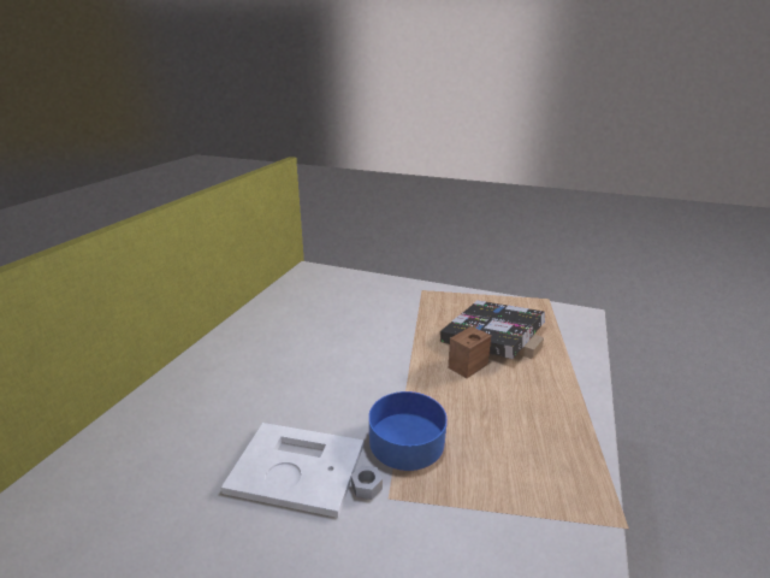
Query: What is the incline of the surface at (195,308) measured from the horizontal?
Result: 90 degrees
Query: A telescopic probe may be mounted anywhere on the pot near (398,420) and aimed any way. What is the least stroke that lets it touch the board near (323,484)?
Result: 1 cm
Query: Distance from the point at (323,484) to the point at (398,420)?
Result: 17 cm
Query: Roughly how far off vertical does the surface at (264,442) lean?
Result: 90 degrees
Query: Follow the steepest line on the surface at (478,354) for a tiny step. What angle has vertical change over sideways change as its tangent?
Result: 90 degrees
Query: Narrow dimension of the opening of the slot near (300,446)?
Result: 3 cm
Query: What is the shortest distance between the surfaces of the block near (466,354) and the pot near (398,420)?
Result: 14 cm
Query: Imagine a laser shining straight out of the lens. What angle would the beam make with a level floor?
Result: 27 degrees
